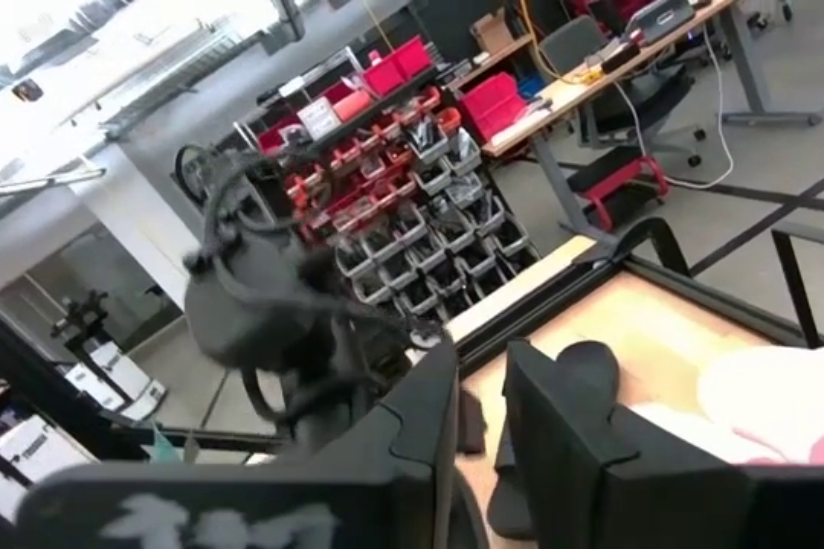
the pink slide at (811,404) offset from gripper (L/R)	Right 21.9 centimeters.
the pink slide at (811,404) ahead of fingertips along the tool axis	15.2 centimeters.
